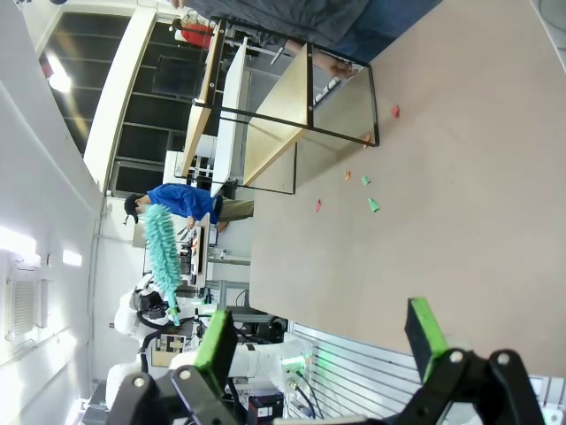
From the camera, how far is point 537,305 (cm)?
25.7
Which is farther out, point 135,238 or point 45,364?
point 135,238
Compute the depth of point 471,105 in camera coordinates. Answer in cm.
37.1
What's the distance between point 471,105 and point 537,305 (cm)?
27.5
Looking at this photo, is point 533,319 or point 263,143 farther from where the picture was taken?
point 263,143
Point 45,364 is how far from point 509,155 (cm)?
401.9
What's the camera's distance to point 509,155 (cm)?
31.3
